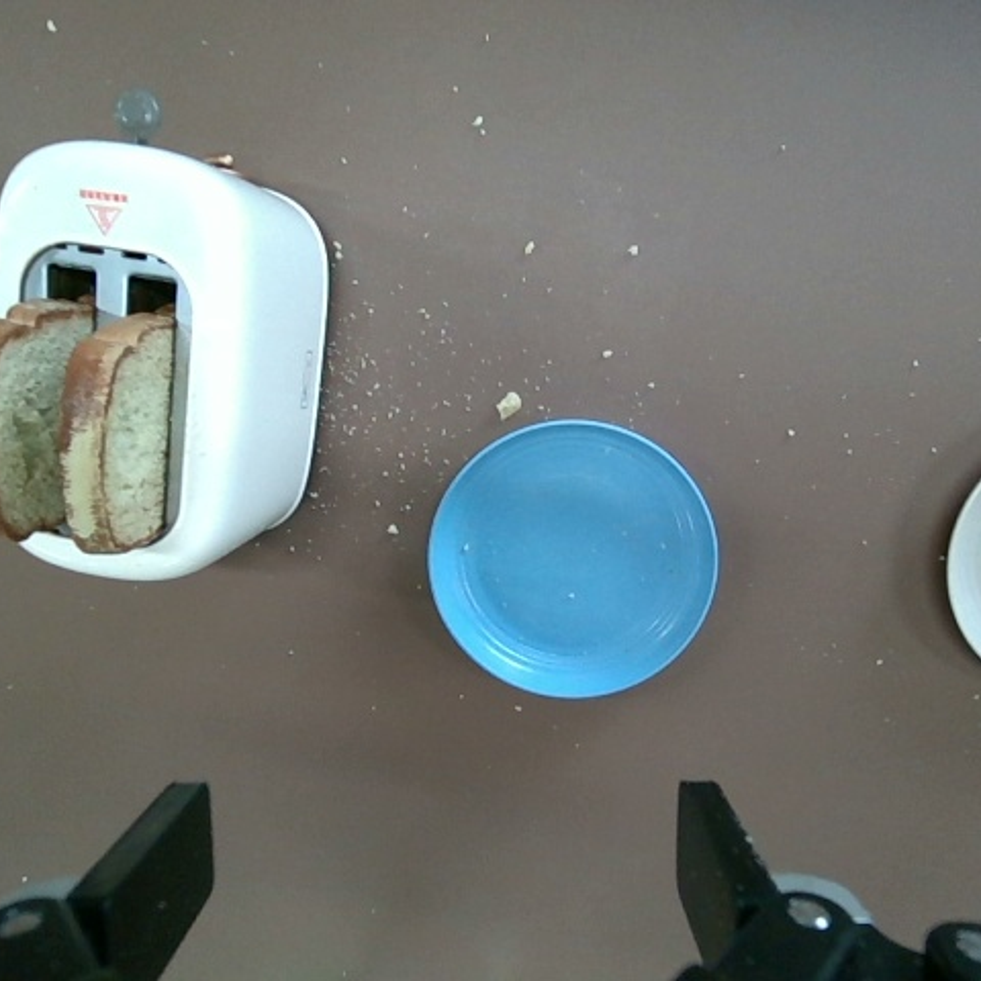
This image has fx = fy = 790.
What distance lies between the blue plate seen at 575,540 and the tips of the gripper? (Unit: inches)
Roughly 15.8 inches.
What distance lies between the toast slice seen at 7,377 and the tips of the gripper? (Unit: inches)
Roughly 11.4 inches.
